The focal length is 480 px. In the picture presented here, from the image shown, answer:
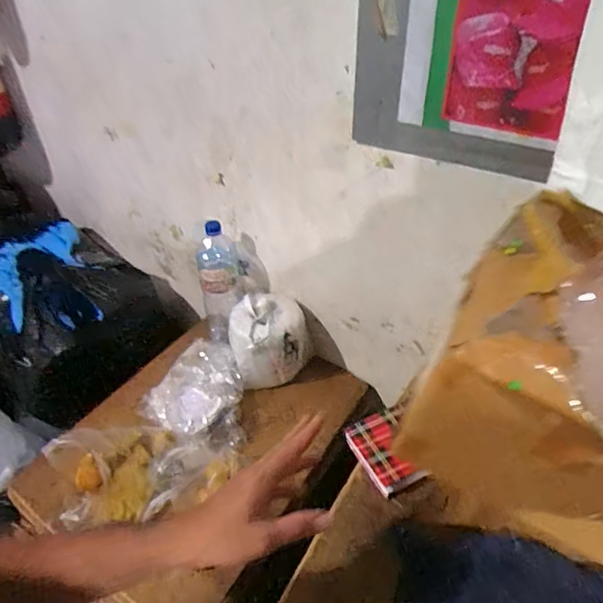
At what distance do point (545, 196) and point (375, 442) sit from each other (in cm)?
39.3

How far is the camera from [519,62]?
570 mm

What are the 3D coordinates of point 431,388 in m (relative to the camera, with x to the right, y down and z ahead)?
(0.123, 0.083, 0.456)

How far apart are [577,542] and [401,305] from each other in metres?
0.50

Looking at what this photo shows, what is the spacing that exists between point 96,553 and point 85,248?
1039 millimetres

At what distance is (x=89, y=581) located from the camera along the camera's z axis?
0.39m

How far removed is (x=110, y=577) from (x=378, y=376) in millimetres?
737

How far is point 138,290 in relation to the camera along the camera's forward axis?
122.5 cm

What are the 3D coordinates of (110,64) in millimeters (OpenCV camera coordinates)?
(-375, -465, 947)

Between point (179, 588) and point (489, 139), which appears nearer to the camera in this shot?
point (489, 139)

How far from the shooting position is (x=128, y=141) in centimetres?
112.0

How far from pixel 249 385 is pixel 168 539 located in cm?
63.4

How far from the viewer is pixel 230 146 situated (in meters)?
0.97

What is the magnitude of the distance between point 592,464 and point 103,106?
1.11m

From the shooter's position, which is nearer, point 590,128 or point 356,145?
point 590,128

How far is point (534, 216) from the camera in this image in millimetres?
477

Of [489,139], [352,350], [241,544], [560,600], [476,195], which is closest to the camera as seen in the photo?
[241,544]

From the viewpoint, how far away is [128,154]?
1.15 meters

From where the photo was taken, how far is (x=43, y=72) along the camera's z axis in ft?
3.51

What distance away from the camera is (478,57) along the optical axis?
586mm

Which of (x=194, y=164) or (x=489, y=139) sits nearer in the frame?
(x=489, y=139)

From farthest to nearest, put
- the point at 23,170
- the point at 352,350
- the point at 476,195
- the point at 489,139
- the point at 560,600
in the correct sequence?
the point at 23,170 → the point at 352,350 → the point at 476,195 → the point at 489,139 → the point at 560,600

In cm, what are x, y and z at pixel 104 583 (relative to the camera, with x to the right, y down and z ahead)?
(-16.0, 22.9, 39.1)
